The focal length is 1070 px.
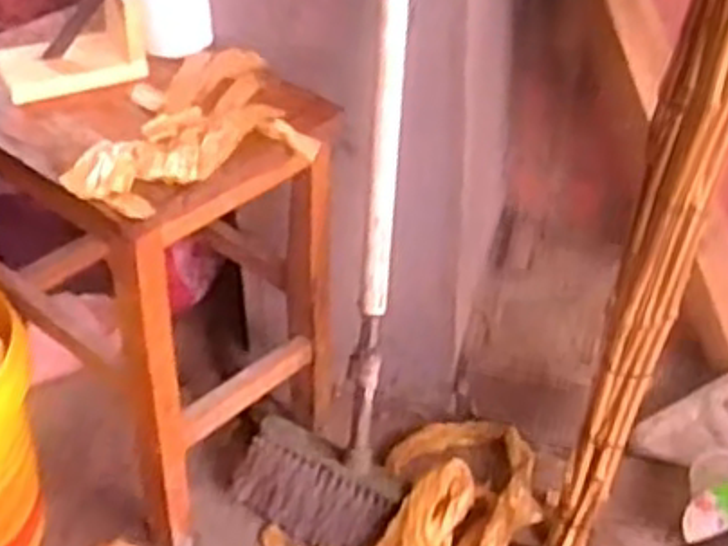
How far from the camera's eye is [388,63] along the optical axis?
34.60 inches

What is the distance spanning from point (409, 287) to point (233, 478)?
258mm

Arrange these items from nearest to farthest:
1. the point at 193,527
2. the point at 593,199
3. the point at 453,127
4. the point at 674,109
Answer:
the point at 674,109 < the point at 453,127 < the point at 193,527 < the point at 593,199

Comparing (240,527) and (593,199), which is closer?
(240,527)

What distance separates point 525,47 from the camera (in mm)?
1165

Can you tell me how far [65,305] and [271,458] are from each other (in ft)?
1.180

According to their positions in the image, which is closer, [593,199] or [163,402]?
[163,402]

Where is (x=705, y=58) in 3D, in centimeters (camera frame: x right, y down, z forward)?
(26.6, -16.7, 81.0)

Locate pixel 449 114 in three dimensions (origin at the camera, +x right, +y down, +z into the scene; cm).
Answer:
(7.8, -14.5, 97.2)

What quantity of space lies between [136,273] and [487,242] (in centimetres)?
51.9

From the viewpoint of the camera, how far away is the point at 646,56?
103.4 centimetres

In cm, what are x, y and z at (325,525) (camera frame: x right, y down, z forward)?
(-3.6, 24.3, 106.2)

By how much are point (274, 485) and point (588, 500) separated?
0.314 meters

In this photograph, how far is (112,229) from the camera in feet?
2.654

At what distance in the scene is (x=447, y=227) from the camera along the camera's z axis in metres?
1.042

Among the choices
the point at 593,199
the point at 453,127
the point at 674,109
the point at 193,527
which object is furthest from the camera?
the point at 593,199

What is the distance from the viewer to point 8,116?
918 millimetres

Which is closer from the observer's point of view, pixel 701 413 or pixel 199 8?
pixel 199 8

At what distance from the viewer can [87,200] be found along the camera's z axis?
2.655 ft

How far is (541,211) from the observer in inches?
50.17

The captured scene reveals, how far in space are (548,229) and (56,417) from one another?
58.7cm

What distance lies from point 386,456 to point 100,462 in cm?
29.4

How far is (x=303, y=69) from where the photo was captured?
39.43 inches
